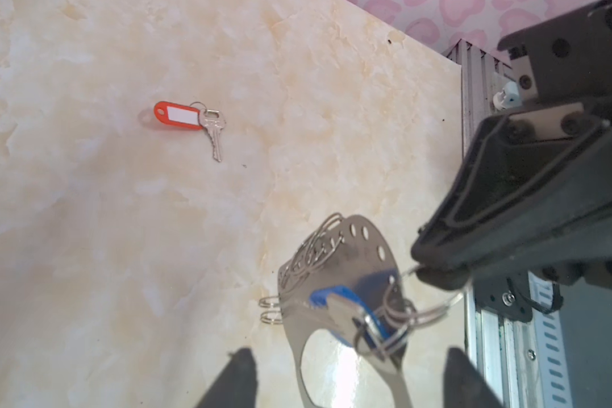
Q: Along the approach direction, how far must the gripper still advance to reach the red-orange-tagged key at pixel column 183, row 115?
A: Roughly 27.3 centimetres.
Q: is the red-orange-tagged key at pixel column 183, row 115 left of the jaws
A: yep
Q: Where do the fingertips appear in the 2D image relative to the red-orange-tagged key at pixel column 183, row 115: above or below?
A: Below.
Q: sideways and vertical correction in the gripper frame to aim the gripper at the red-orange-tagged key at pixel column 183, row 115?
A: 14.7 centimetres to the left, 4.4 centimetres down.
